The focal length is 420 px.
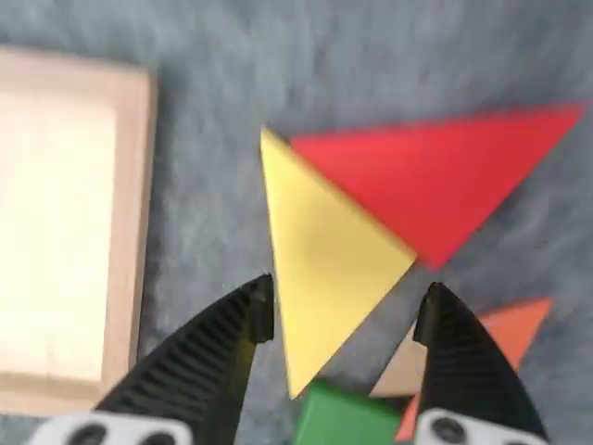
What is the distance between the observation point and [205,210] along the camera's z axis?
5.99 inches

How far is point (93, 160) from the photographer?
14.6 cm

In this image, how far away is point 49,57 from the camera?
139mm

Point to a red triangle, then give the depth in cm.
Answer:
(435, 181), 14.3 cm

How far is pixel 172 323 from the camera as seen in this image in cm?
16.1

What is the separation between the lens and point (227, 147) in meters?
0.147

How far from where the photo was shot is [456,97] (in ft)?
0.473

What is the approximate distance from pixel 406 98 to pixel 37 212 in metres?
0.135

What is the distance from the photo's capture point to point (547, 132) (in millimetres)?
139

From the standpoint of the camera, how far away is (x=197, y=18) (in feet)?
0.453

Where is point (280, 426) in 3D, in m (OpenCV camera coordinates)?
(-0.005, 0.084, 0.169)

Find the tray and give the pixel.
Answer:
(129,233)

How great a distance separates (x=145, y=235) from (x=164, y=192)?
0.017 m

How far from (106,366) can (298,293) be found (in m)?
0.076

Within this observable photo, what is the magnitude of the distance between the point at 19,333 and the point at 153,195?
0.074 m

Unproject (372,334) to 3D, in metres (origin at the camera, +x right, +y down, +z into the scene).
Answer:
(0.031, 0.045, 0.162)

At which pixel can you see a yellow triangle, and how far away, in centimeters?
(325, 249), 14.6 centimeters
